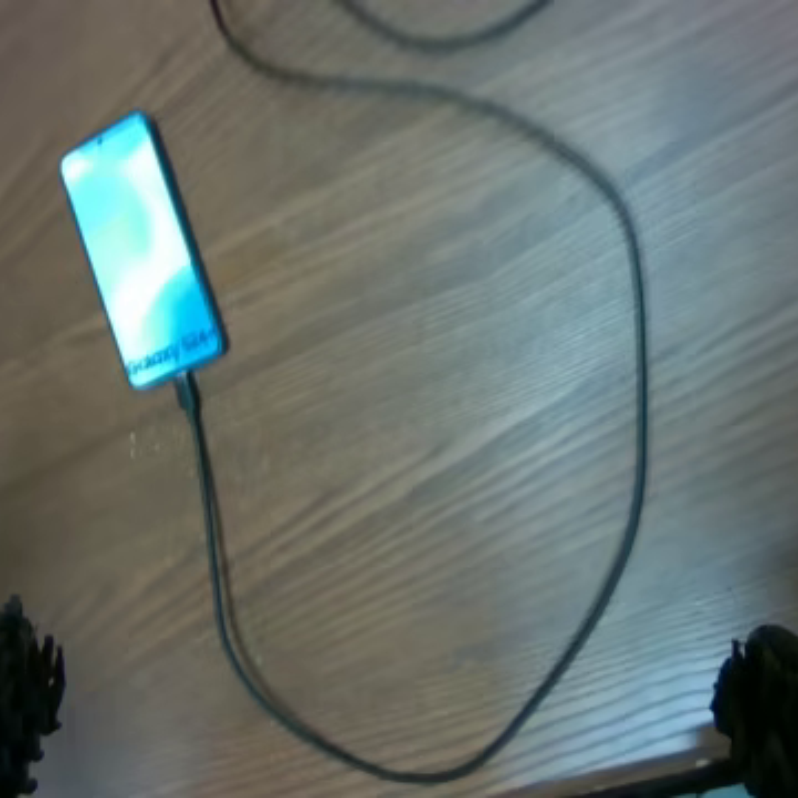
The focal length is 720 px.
The phone lies ahead of the gripper tips, along the gripper axis, by 370 mm.
Lining my fingers up with the phone takes a sideways move of 170 mm left.
